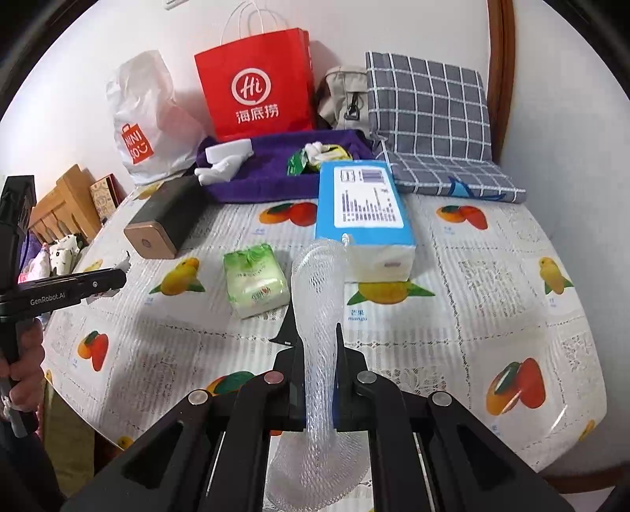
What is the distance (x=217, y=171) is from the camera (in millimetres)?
349

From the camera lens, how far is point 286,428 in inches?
2.46

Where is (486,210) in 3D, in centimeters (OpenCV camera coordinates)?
(25.7, -8.8, 30.3)

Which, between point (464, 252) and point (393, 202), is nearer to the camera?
point (393, 202)

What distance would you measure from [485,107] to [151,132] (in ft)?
2.302

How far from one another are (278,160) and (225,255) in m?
0.276

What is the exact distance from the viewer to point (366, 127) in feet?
1.392

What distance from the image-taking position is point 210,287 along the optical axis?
0.255 m

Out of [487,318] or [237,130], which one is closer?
[487,318]

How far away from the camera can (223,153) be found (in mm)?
375

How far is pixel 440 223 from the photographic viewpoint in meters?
0.288

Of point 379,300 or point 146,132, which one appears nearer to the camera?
point 379,300

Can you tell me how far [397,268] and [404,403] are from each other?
0.167m

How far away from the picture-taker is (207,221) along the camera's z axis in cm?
33.8

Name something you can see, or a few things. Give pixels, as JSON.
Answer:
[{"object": "clear foam net sleeve", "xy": [321, 299]}]

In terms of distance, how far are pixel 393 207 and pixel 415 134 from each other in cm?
26.7

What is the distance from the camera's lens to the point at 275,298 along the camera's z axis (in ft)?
0.721

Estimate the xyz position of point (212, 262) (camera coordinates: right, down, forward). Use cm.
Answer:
(-13.3, -0.6, 28.1)
